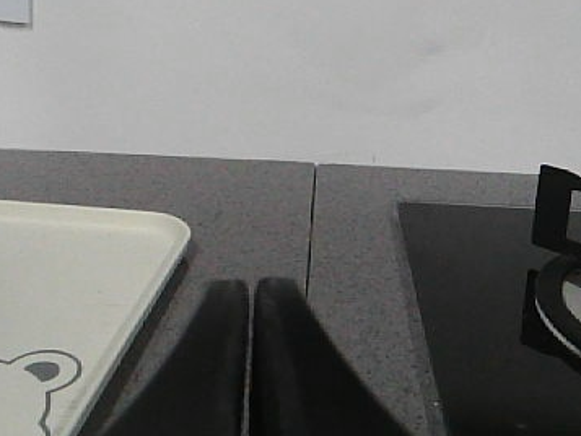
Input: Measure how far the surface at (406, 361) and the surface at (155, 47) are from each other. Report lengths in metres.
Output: Estimated: 0.378 m.
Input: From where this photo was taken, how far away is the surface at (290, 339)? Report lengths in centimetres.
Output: Somewhere near 9.8 cm.
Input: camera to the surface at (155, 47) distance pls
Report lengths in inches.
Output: 26.2 in, roughly.
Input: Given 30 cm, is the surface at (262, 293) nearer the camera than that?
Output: yes
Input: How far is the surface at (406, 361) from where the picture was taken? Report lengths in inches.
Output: 15.9 in from the camera.
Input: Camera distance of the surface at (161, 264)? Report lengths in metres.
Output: It's about 0.485 m away.
